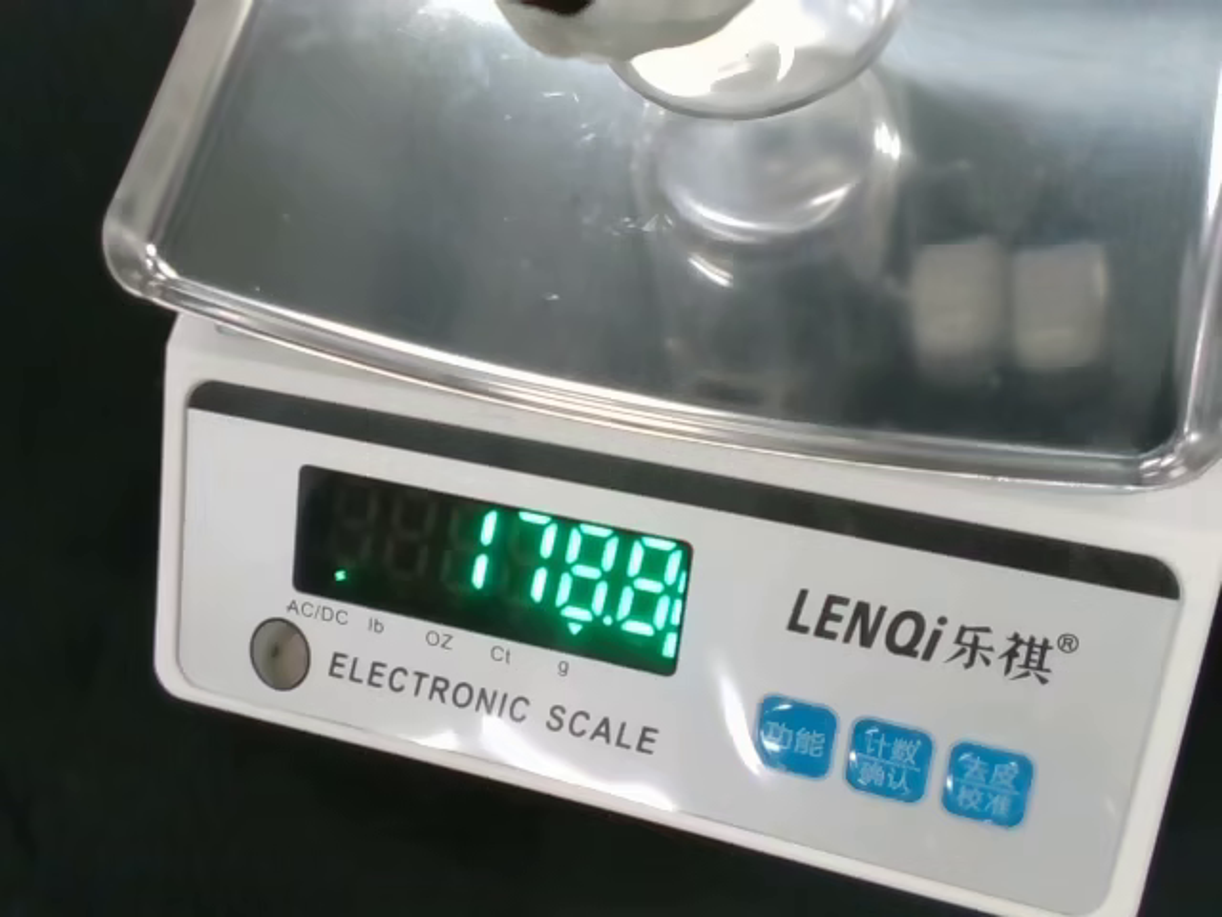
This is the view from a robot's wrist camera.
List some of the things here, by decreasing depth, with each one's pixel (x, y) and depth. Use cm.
1. white electronic scale: [835, 484]; 19.5 cm
2. white object: [959, 692]; 19.4 cm

